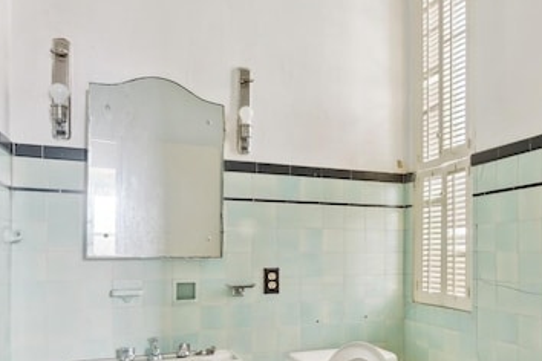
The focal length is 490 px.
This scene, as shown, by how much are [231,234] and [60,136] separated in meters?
0.78

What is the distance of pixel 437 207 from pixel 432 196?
7cm

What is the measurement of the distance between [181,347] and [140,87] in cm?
111

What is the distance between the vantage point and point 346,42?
8.31ft

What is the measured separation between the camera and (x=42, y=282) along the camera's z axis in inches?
79.6

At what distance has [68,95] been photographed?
210cm

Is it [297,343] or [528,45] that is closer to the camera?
[528,45]

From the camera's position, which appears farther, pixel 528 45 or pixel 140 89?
pixel 140 89

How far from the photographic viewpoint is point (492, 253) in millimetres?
1815

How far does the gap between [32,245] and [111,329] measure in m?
0.44

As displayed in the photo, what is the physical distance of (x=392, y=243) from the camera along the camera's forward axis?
2.46 m

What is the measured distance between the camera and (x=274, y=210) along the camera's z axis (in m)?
2.31

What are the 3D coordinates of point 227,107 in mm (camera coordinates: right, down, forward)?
(-184, -320, 2324)

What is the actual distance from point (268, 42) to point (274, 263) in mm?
1044

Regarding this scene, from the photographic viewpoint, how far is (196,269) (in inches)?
85.7

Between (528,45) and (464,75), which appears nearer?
(528,45)

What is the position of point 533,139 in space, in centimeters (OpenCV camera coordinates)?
(94, -15, 166)

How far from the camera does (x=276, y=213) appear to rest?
7.58 feet

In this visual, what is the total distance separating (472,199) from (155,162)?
136 centimetres

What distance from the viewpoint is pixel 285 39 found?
2440mm

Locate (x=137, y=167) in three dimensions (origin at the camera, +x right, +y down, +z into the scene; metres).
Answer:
(-0.55, -0.04, 2.17)
